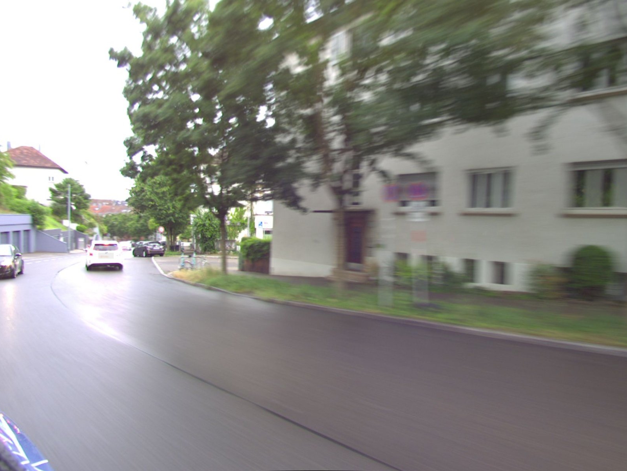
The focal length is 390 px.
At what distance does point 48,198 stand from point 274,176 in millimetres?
75148

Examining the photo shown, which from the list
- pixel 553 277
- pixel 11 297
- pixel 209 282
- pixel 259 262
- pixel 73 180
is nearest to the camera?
pixel 553 277

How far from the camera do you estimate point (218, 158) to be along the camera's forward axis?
50.2ft

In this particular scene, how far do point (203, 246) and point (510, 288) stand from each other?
108 feet

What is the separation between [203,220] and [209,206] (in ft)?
79.1

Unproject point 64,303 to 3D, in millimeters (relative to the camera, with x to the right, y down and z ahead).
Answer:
(-6132, 1631, 9707)

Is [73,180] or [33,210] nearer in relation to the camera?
[33,210]

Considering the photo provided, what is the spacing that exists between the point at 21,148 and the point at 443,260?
84593mm

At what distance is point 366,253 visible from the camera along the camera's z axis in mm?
14892

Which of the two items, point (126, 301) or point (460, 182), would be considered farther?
point (460, 182)

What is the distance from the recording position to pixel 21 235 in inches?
1763

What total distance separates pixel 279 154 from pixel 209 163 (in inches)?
217

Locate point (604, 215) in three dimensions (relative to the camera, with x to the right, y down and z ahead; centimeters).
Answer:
(725, -48, 965)

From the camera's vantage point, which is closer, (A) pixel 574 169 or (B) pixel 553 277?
(B) pixel 553 277

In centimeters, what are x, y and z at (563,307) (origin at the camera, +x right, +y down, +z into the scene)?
(553, 156, 861)

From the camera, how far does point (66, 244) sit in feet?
202

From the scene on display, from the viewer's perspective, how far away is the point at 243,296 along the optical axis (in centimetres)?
1168

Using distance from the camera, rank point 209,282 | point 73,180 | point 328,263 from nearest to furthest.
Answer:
point 209,282, point 328,263, point 73,180

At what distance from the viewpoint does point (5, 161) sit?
1568 inches

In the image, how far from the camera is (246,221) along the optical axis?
42248mm

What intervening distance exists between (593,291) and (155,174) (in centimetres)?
1587

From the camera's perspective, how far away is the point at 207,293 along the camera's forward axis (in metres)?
13.6

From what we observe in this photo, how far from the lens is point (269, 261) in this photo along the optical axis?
19.4m
